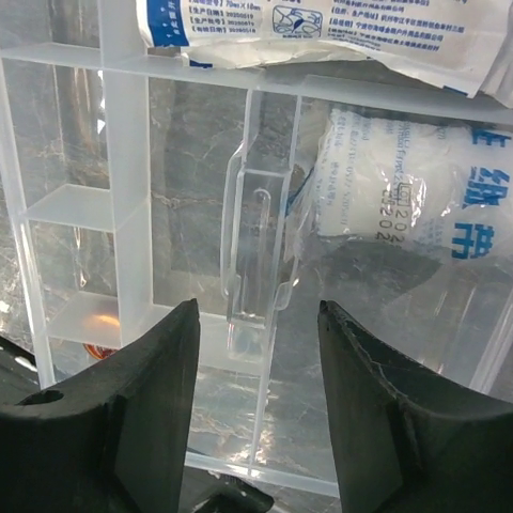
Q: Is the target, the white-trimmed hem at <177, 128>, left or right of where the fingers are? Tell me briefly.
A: I don't see a white-trimmed hem.
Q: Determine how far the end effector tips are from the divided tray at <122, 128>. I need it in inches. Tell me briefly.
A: The divided tray at <122, 128> is located 2.9 inches from the end effector's fingertips.
